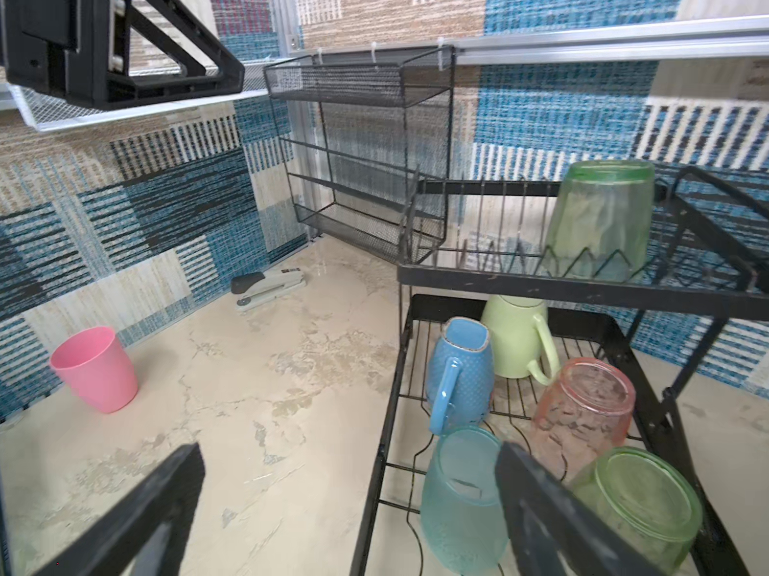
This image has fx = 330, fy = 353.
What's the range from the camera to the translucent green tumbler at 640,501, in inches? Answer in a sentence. From the lens, the translucent green tumbler at 640,501 is about 9.9 in away.
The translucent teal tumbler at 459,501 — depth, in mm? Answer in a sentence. The translucent teal tumbler at 459,501 appears at a camera distance of 247 mm.
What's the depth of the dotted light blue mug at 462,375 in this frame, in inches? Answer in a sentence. The camera is separated from the dotted light blue mug at 462,375 by 14.5 in.
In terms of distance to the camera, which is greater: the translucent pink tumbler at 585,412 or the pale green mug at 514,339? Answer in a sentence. Measured from the camera, the farther of the translucent pink tumbler at 585,412 and the pale green mug at 514,339 is the pale green mug.
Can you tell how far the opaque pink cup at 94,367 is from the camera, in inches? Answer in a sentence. Seen from the camera, the opaque pink cup at 94,367 lies at a depth of 17.7 in.
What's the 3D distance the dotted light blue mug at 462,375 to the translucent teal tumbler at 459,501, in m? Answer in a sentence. Between the dotted light blue mug at 462,375 and the translucent teal tumbler at 459,501, the distance is 0.140 m.
